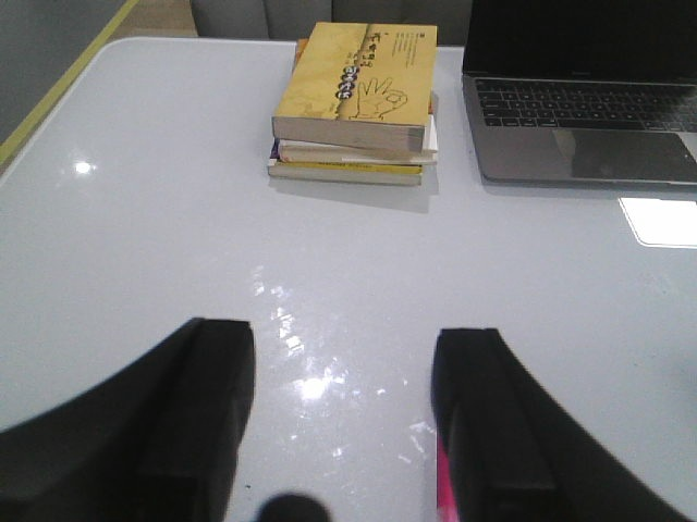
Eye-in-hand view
| the point at x=393, y=246 z distance from camera | 473 millimeters |
| distance from camera to the point at x=482, y=19 | 638 millimeters |
| distance to the point at x=515, y=213 minus distance to the point at x=577, y=458 | 429 millimeters |
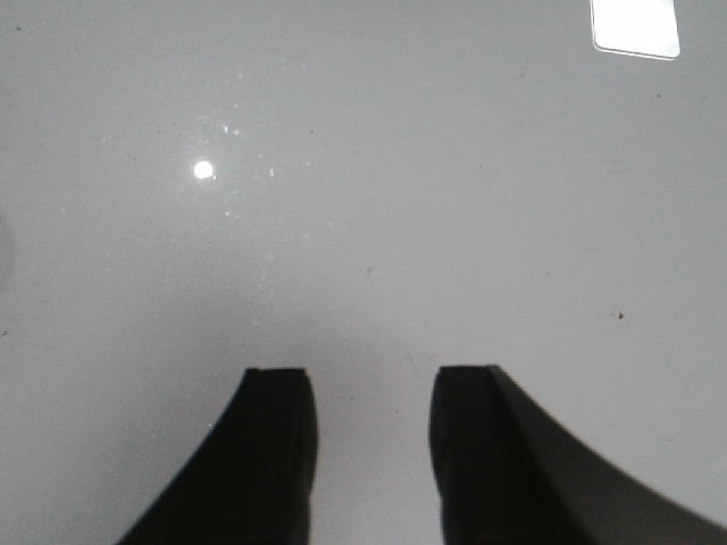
| the white table at x=454, y=206 z distance from camera | 355 millimeters |
| distance from camera to the point at x=641, y=241 | 354 millimeters |
| distance to the point at x=608, y=400 minus distance to the point at x=282, y=378 | 205 millimeters |
